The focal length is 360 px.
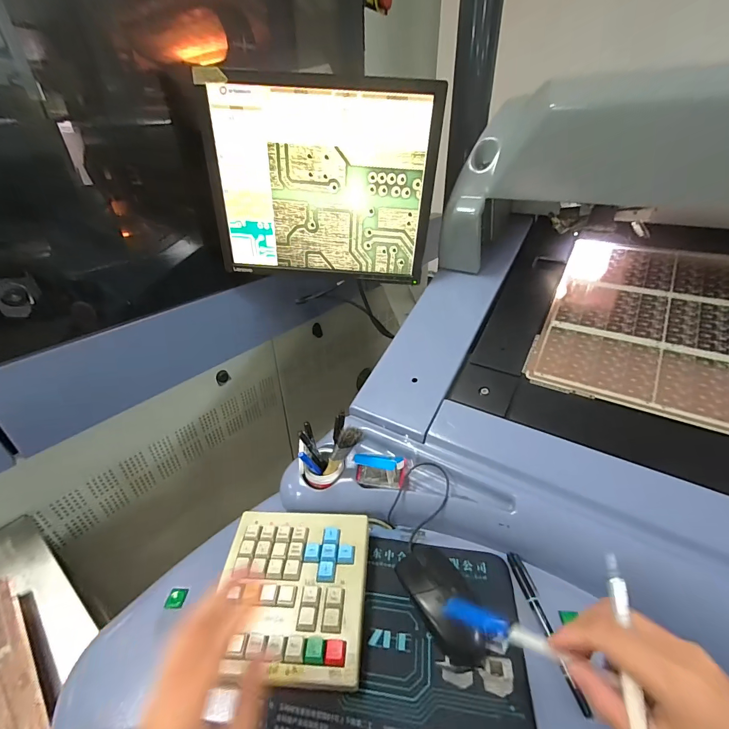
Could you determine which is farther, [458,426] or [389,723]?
[458,426]

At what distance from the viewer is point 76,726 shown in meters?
0.34

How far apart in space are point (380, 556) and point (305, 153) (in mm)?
600

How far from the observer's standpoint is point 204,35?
1492 millimetres

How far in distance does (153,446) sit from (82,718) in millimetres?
519

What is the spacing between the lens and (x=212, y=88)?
0.53m

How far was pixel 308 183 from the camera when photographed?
59.6 cm

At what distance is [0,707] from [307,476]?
388 mm

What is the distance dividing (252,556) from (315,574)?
7.7cm

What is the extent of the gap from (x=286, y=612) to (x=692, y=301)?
26.78 inches

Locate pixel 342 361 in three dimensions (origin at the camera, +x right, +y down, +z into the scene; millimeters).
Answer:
(-77, -10, 1221)

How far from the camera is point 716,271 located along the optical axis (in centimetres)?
54.8

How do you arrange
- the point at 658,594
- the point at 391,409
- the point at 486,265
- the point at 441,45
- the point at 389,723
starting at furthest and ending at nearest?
the point at 441,45 > the point at 486,265 > the point at 391,409 > the point at 658,594 > the point at 389,723

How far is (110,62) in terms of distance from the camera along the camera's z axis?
151.4cm

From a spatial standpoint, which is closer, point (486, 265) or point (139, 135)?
point (486, 265)

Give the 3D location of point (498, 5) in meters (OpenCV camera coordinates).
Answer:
(0.335, -0.899, 0.891)

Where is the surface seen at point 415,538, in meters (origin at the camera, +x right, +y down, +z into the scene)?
(0.064, 0.220, 0.449)

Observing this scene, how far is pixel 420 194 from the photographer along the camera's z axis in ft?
1.95

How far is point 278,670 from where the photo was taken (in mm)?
326

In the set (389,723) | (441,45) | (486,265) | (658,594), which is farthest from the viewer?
(441,45)

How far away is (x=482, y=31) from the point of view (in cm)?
90.8

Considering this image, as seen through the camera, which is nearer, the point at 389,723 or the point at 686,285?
the point at 389,723

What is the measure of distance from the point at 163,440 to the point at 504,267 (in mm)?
813
